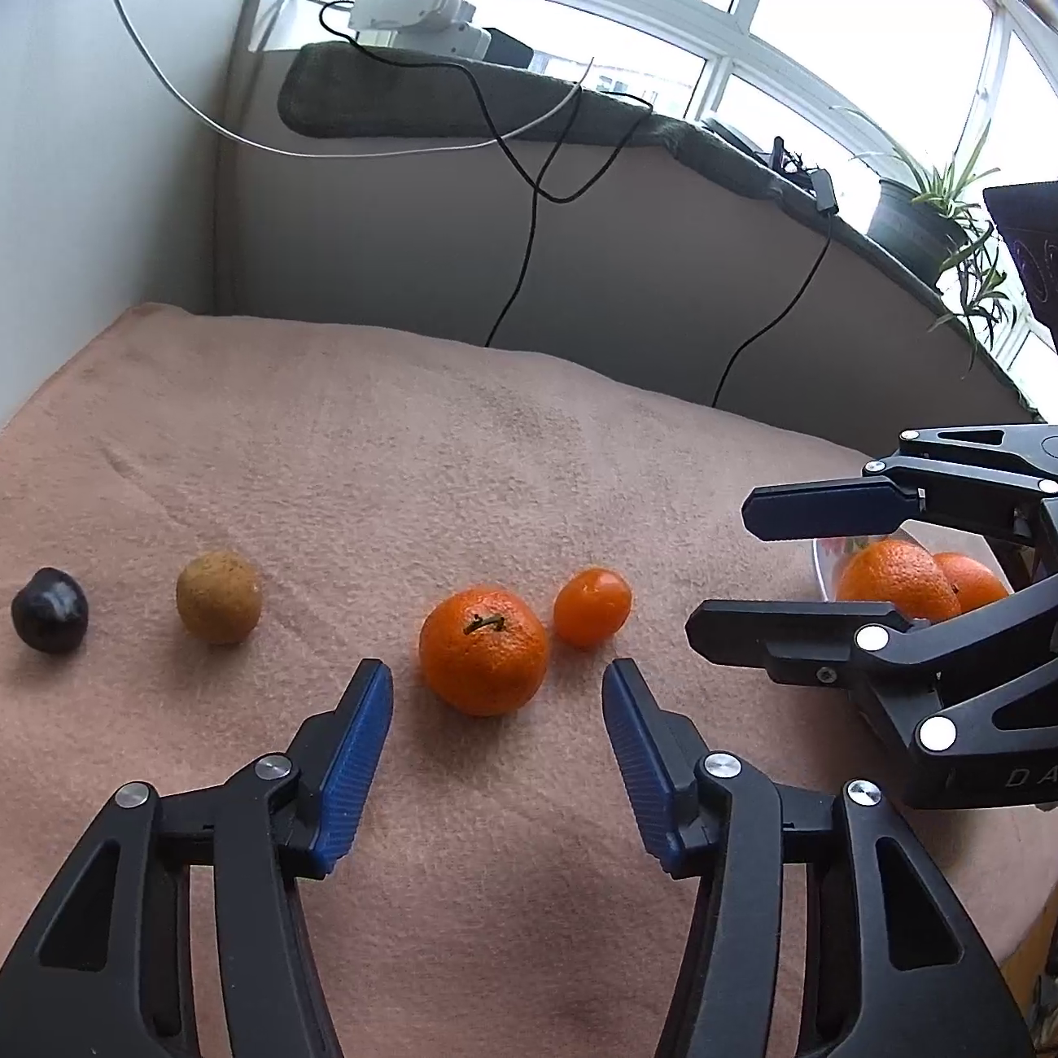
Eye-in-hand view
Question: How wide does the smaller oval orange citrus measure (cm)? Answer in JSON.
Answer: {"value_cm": 3.0}

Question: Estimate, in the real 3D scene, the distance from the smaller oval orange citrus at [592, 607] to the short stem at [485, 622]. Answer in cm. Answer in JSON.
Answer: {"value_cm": 4.3}

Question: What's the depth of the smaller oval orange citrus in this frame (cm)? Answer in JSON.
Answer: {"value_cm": 15.9}

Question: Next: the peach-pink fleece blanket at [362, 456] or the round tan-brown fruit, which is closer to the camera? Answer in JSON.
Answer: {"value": "round tan-brown fruit"}

